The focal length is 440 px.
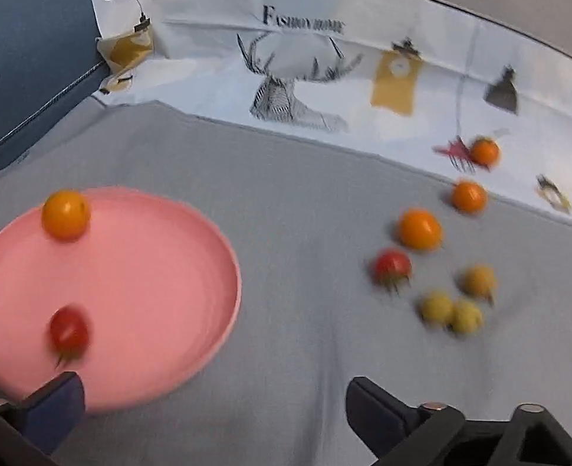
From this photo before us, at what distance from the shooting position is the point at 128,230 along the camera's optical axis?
0.337m

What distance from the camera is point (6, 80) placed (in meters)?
0.368

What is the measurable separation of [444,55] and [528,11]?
0.159 meters

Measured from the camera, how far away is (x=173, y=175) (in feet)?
1.379

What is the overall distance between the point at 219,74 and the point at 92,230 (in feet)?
1.127

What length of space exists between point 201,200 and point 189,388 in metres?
0.191

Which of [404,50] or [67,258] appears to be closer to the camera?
[67,258]

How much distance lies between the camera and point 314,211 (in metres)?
0.411

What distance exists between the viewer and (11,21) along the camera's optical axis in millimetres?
382

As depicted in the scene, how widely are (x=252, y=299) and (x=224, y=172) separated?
162 mm

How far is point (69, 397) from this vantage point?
0.360ft

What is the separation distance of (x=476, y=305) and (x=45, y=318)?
0.323 metres

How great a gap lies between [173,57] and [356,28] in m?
0.268

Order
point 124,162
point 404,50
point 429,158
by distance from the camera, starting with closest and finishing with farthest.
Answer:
point 124,162 < point 429,158 < point 404,50

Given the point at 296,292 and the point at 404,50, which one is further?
the point at 404,50

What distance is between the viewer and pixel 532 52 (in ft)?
1.786

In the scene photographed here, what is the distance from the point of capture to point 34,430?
3.47 inches

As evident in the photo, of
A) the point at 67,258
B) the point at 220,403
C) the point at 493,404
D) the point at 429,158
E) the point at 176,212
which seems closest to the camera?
the point at 220,403

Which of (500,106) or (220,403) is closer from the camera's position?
(220,403)

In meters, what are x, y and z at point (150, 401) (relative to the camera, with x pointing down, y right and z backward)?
(0.102, -0.081, -0.245)

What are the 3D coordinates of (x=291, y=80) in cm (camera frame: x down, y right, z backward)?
(-20.6, 1.1, -57.6)

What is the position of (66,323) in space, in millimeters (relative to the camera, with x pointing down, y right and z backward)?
(54, -134, -243)

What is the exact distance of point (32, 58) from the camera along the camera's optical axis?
1.319ft
